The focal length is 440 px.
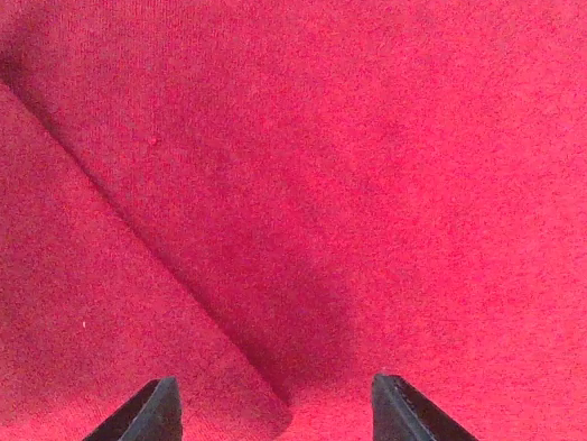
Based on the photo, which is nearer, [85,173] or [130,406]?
[130,406]

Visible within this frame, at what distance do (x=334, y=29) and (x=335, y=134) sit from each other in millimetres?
26

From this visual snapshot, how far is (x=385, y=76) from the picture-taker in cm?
11.1

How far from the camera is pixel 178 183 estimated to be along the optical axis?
0.371ft

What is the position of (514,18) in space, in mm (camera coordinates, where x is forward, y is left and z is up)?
(110, -53, 49)

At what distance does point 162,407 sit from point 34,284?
0.061 meters

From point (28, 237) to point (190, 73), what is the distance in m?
0.062

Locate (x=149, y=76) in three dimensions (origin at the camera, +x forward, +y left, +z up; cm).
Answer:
(11.4, 3.7, 3.7)

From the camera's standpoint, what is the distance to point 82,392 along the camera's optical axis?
0.374 ft

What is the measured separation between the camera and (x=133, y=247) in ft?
0.369

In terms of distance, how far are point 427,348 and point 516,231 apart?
0.119 ft

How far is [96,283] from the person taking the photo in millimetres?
113

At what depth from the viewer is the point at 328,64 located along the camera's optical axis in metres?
0.112

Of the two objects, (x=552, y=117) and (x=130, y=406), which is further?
(x=552, y=117)

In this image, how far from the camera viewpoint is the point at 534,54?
11.0 centimetres

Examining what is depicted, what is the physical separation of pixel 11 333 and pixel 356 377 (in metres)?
0.094

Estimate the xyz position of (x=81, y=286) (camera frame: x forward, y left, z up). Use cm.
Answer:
(11.4, 5.7, -1.8)

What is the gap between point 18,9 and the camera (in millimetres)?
115

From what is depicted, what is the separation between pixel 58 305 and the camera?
0.114m

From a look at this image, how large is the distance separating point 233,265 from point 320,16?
2.60 inches
